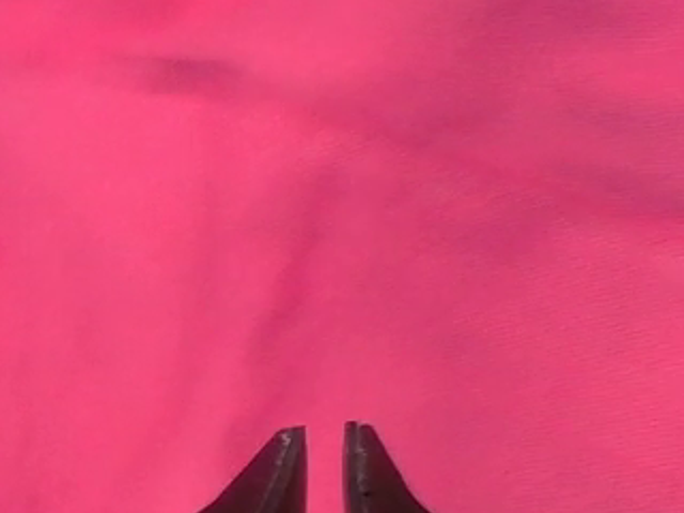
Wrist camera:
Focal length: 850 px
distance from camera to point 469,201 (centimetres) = 22.3
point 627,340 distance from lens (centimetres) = 20.2
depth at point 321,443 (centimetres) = 23.0
